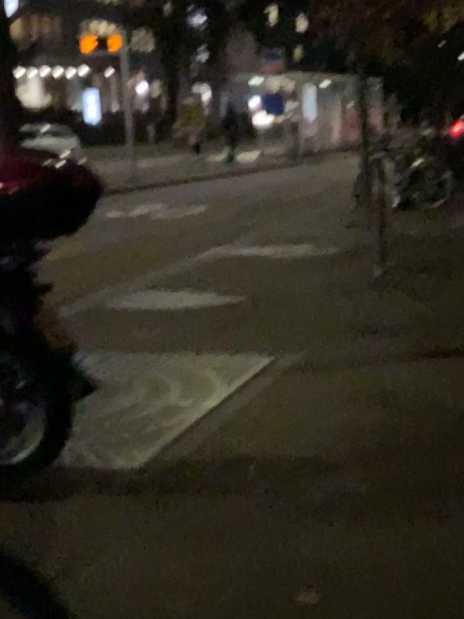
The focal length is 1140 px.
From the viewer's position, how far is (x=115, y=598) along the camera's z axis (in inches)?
127

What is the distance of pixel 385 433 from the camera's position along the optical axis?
468 centimetres

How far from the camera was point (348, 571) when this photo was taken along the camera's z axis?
3.29 metres

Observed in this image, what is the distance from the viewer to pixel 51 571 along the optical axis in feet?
11.4

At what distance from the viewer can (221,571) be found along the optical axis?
11.0 feet
